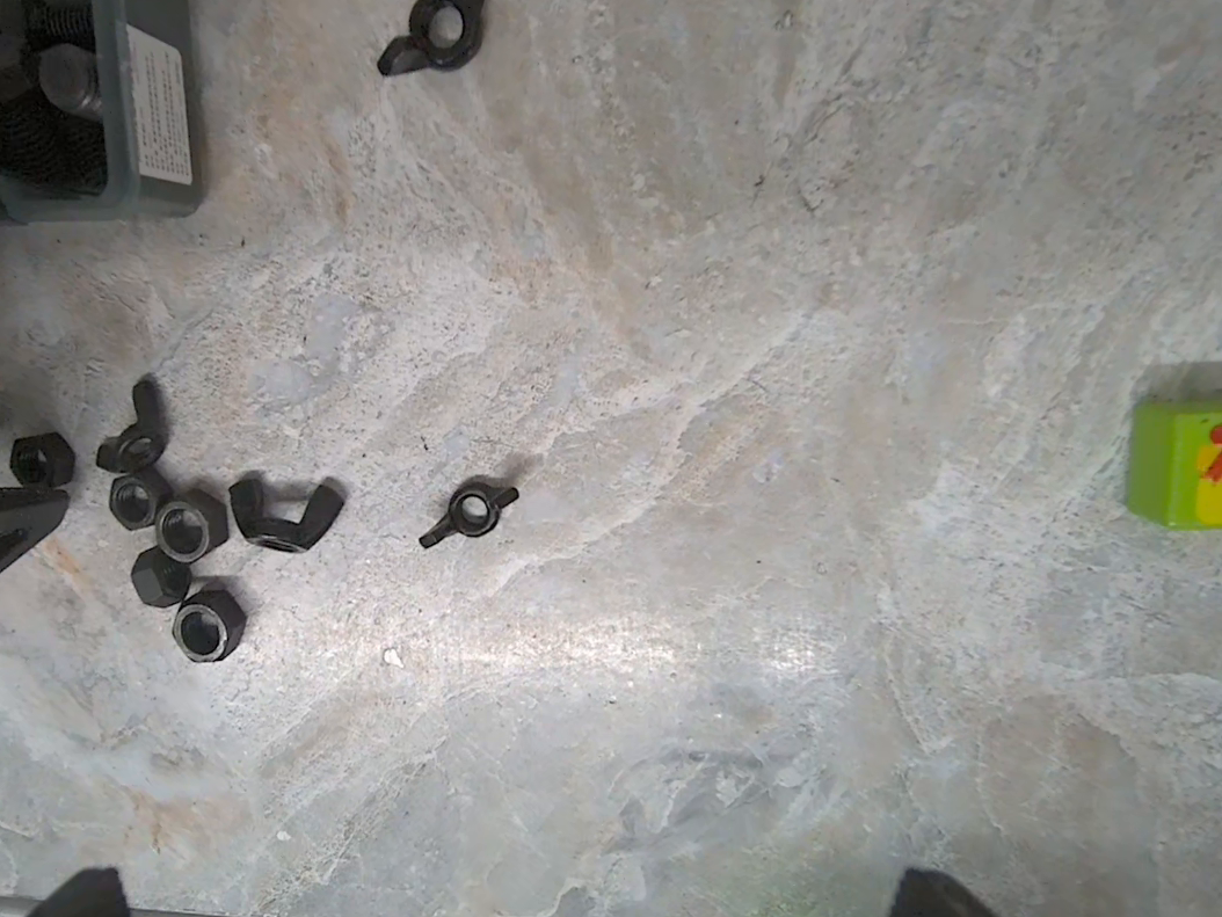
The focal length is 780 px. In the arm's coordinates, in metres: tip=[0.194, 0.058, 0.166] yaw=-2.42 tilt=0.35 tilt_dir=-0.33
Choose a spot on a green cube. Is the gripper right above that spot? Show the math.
Green cube: pixel (1219, 453)
Going straight down, the gripper lands at: (608, 541)
Gap right in the picture: about 0.155 m
Gap up in the picture: about 0.034 m
Picture right, in the arm's axes = (cos(yaw), sin(yaw)) = (cos(-2.42), sin(-2.42)) = (-0.751, -0.661)
Picture up, in the arm's axes = (-sin(yaw), cos(yaw)) = (0.661, -0.751)
Move = gap right * picture right + gap up * picture up = 0.155 * (-0.751, -0.661) + 0.034 * (0.661, -0.751) = (-0.094, -0.128) m
New position = tip + move = (0.194, 0.058) + (-0.094, -0.128) = (0.100, -0.070) m
Length of the move = sqrt((-0.094)^2 + (-0.128)^2) = 0.159 m
Lined up (within 0.02 m)? 0.159 >= 0.02, so no
